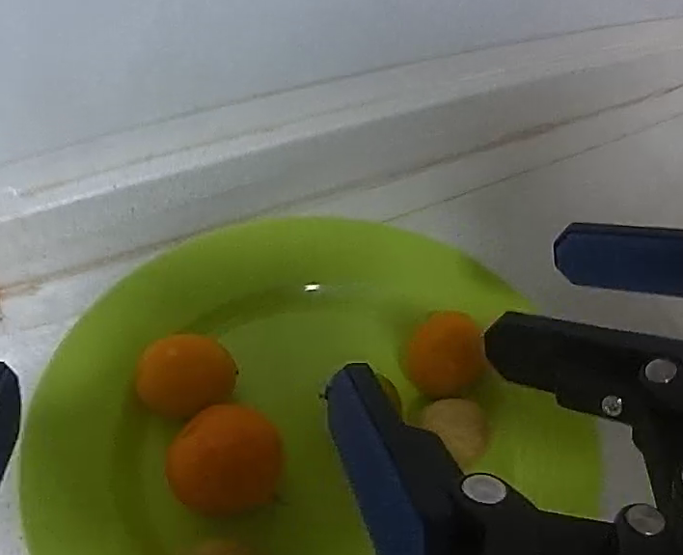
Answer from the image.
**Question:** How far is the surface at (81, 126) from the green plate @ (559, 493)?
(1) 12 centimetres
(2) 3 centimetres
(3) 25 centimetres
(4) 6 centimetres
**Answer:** (3)

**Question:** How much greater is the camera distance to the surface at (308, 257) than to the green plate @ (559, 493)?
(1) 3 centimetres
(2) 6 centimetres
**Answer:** (2)

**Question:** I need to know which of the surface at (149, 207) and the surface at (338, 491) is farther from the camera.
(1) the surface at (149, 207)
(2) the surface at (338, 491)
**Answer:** (1)

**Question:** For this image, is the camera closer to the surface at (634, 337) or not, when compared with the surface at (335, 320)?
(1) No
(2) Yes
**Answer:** (2)

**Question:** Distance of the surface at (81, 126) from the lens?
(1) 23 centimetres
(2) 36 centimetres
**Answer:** (1)

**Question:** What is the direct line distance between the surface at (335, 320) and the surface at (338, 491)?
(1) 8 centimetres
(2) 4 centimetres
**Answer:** (1)

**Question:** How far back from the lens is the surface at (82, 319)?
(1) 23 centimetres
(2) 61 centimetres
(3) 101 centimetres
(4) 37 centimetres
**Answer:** (1)

